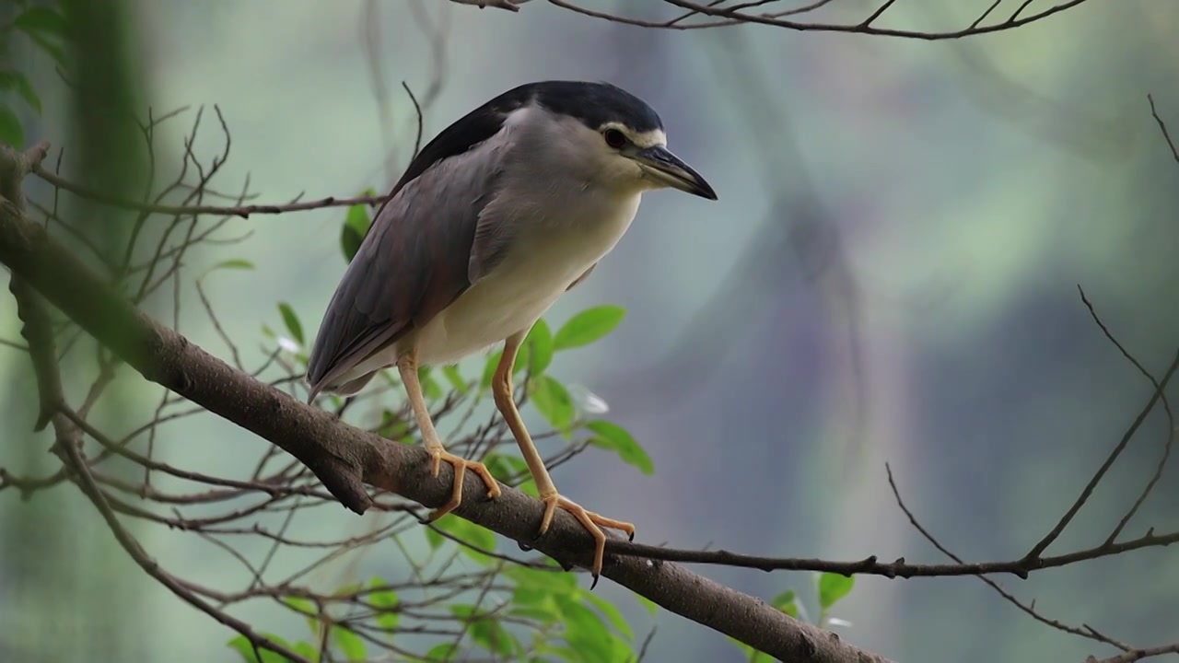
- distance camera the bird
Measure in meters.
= 1.39
